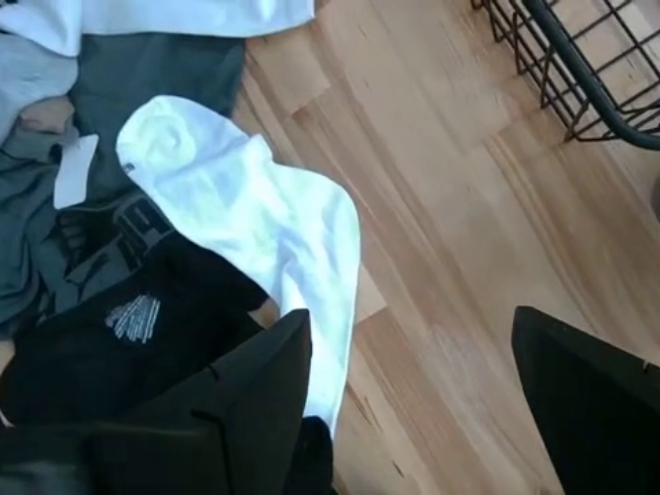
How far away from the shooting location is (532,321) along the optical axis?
92 millimetres

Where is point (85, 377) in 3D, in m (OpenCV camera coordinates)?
(-0.150, 0.081, 0.294)

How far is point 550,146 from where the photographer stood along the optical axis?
10.23 inches

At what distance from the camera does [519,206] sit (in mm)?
265

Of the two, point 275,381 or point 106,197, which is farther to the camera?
point 106,197

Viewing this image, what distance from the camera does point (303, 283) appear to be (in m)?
0.289

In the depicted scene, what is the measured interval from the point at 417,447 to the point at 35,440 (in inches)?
11.12

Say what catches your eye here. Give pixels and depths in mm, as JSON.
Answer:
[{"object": "white sock", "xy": [252, 206], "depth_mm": 280}, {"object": "black garment", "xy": [135, 330], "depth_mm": 293}]

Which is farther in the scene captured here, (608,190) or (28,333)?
(28,333)

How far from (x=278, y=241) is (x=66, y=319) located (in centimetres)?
14.3

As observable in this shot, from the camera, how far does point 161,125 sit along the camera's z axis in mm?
312

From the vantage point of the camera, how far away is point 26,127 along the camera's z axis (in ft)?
1.068

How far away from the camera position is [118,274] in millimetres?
303

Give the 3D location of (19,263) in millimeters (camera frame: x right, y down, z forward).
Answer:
(-227, 12, 354)

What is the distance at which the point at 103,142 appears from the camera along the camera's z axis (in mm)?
319

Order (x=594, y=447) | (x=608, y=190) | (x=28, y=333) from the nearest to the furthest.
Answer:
(x=594, y=447) < (x=608, y=190) < (x=28, y=333)

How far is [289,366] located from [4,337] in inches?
14.67

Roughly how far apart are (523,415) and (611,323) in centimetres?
7.7
